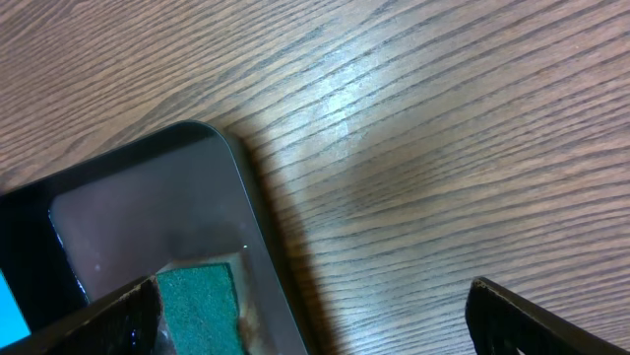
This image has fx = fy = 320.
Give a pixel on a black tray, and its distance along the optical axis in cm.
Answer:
(148, 206), 23 centimeters
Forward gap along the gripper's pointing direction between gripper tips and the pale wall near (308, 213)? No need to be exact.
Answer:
There isn't a pale wall in this view.
